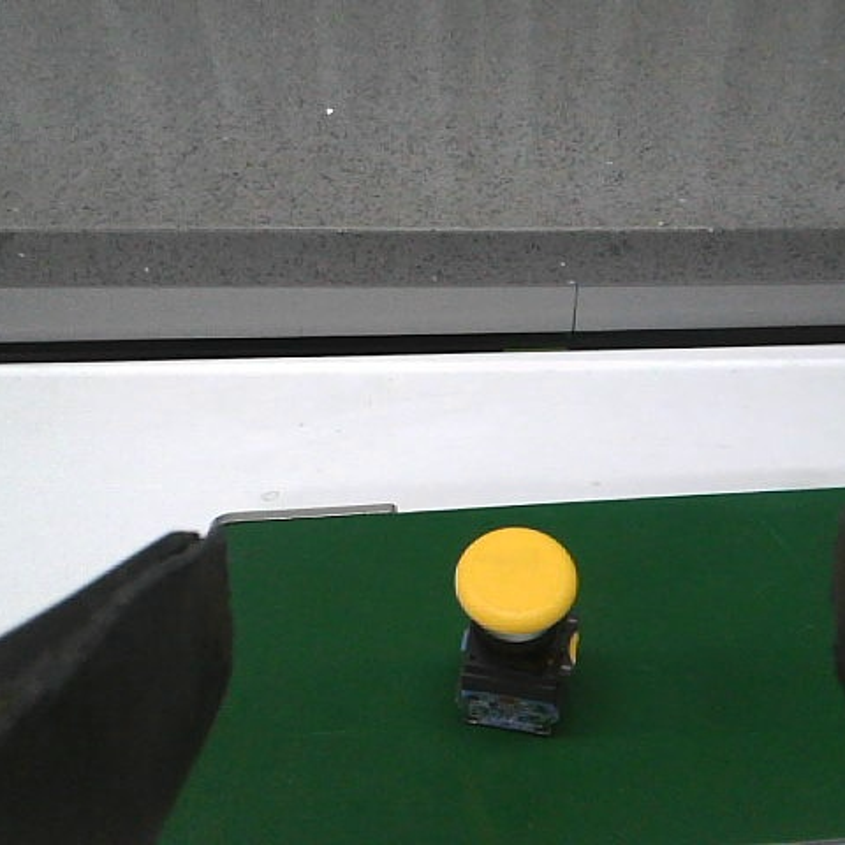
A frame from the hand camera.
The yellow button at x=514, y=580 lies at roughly 25.5 centimetres from the camera.
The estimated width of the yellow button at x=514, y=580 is 3.5 centimetres.
